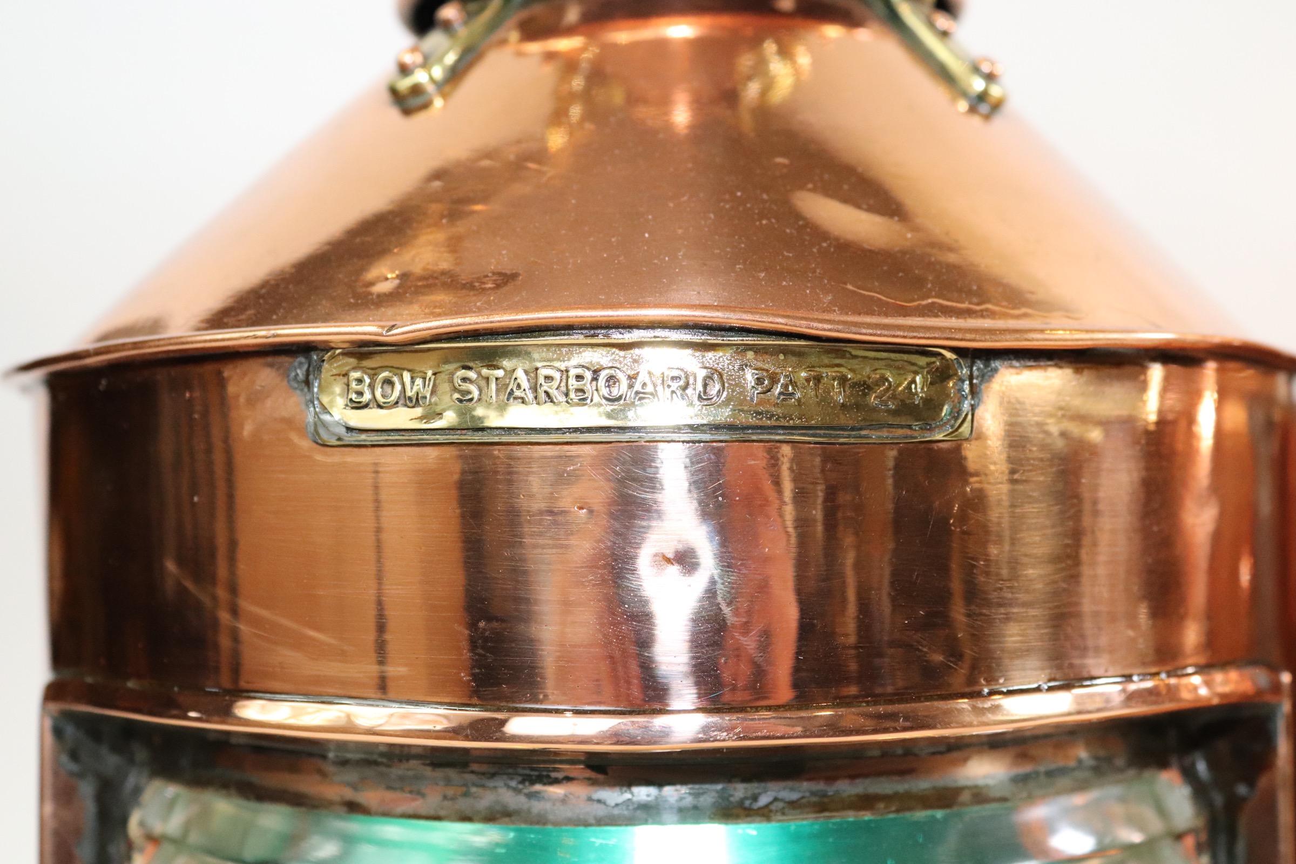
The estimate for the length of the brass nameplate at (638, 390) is 11 cm.
